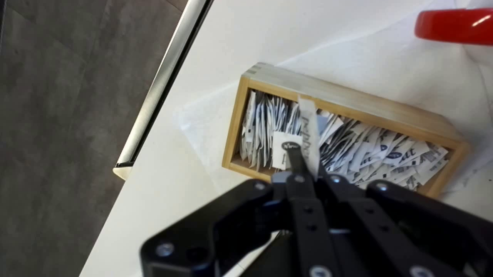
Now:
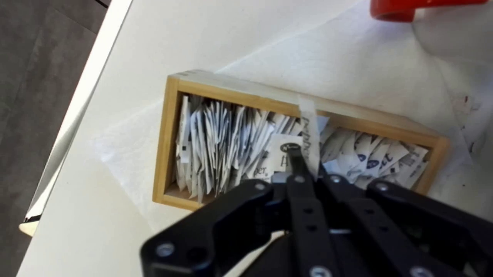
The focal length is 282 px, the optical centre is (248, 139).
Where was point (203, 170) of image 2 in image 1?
[262, 148]
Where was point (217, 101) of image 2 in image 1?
[277, 97]
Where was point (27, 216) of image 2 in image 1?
[118, 162]
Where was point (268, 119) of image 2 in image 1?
[317, 113]
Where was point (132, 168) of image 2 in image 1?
[203, 136]
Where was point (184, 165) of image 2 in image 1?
[248, 143]
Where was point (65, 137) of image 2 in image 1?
[152, 108]
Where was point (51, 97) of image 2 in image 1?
[120, 55]
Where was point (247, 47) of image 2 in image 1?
[305, 46]
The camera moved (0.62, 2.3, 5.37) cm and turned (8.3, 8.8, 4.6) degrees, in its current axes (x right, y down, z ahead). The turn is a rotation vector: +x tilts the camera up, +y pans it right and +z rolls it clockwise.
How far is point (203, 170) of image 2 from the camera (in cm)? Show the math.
Same point in image 1: (262, 148)
Lens distortion: small
Corrected for the turn = (262, 148) rotated by (-8.3, -8.8, -4.6) degrees = (221, 190)
Shift in y = 190 − 170 = 20 px
Pixels from centre = 190 − 139 = 51 px
Depth = (focal length × move down − pixels from centre × move ahead) ÷ shift = (282 × 2.3 − 51 × 5.37) ÷ 20 = (648.6 − 273.87) ÷ 20 = 374.73 ÷ 20 = 18.7 cm
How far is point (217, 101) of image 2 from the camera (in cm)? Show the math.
Same point in image 1: (277, 97)
Lens distortion: small
Corrected for the turn = (277, 97) rotated by (-8.3, -8.8, -4.6) degrees = (232, 138)
Shift in y = 138 − 101 = 37 px
Pixels from centre = 138 − 139 = -1 px
Depth = (focal length × move down − pixels from centre × move ahead) ÷ shift = (282 × 2.3 − (-1) × 5.37) ÷ 37 = (648.6 − (-5.37)) ÷ 37 = 653.97 ÷ 37 = 17.7 cm
